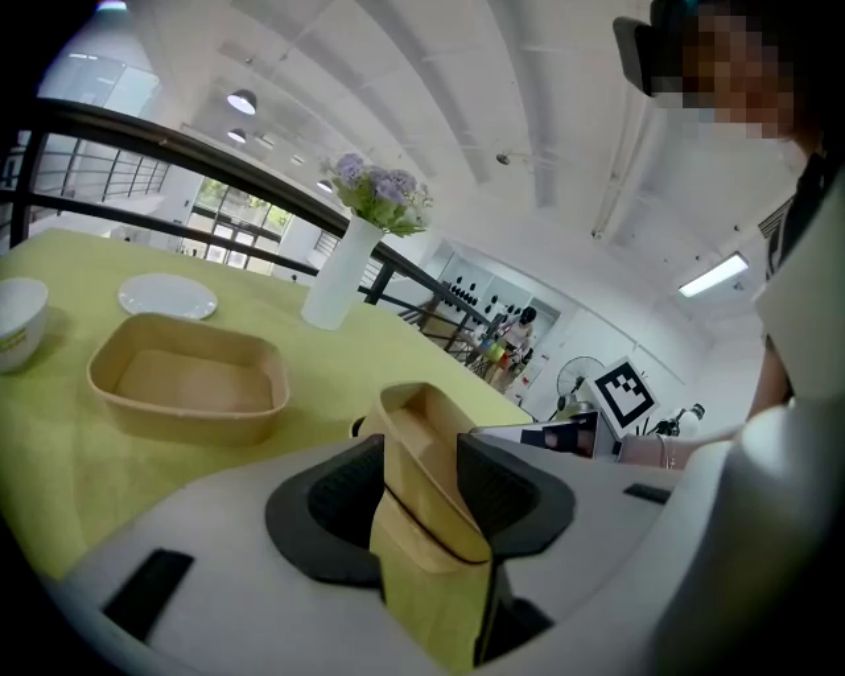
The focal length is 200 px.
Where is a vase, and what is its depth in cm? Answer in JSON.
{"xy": [330, 299], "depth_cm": 37.3}
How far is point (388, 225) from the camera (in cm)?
34.1
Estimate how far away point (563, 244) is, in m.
2.942
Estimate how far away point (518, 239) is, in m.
3.368
